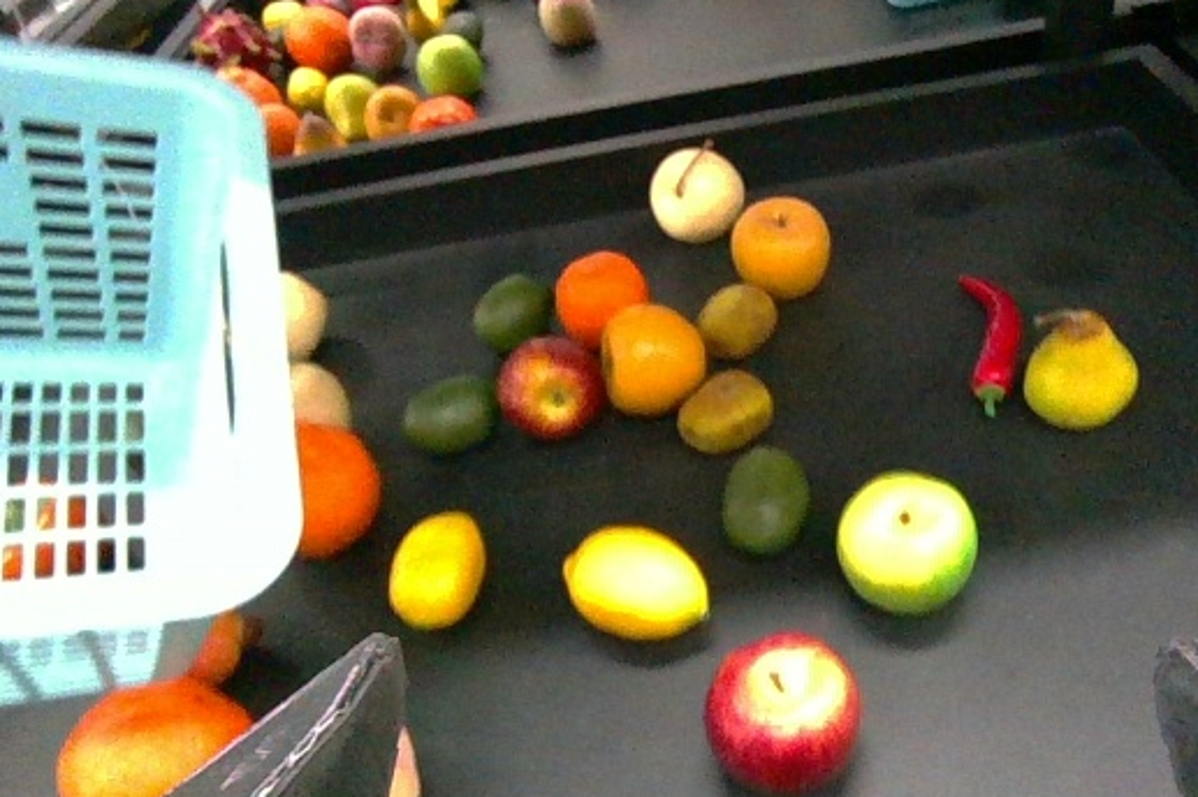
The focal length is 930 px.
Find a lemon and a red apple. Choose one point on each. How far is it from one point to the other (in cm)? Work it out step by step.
Lemon: at (633, 585), depth ≈ 56.7 cm
Red apple: at (784, 710), depth ≈ 47.3 cm
Offset across the image ≈ 9.8 cm
Depth offset = 56.7 − 47.3 = 9.4 cm
Distance = √(offset across the image² + depth offset²) = √(9.8² + 9.4²) = 13.6 cm
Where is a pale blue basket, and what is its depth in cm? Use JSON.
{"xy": [96, 362], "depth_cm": 56.3}
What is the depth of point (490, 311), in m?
0.81
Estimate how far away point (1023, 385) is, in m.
0.69
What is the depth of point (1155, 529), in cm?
58.7
